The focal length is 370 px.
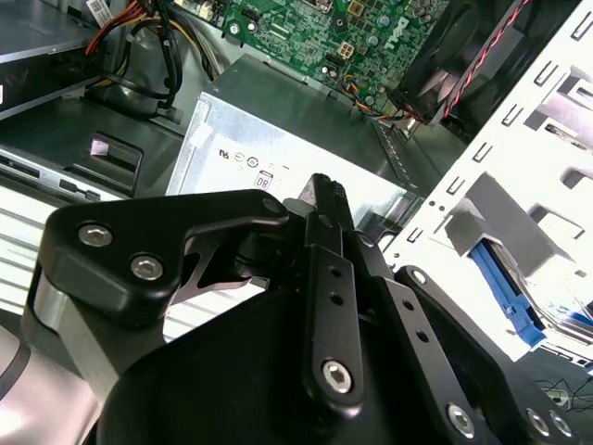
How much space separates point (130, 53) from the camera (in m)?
0.324

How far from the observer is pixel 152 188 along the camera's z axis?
270 millimetres

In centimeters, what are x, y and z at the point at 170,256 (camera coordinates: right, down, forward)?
(-2.6, 0.8, 7.7)

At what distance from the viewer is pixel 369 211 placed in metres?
0.230

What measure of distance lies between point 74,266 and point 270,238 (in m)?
0.054

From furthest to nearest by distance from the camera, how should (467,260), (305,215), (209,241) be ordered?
(467,260) > (305,215) > (209,241)

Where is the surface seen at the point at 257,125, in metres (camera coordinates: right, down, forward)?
(-0.021, -0.053, 0.204)

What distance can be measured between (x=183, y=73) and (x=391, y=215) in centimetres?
23.0

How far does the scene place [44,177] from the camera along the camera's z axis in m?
0.215

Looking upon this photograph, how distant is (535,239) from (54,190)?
0.339 m

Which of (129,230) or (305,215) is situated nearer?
(129,230)

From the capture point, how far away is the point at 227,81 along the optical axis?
23.1cm

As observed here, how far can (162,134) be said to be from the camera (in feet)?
1.142

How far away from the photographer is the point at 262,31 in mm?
304

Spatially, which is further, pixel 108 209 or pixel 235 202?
pixel 235 202

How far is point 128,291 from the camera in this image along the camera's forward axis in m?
0.065

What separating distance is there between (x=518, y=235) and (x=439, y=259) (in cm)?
14.8

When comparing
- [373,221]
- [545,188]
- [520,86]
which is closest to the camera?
[520,86]

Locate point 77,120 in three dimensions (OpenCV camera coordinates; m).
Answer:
(-0.181, -0.082, 0.301)

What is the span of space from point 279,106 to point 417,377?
7.95 inches

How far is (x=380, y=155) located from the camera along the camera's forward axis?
10.16 inches

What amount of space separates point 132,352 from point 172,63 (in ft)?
1.021

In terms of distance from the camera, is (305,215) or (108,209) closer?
(108,209)
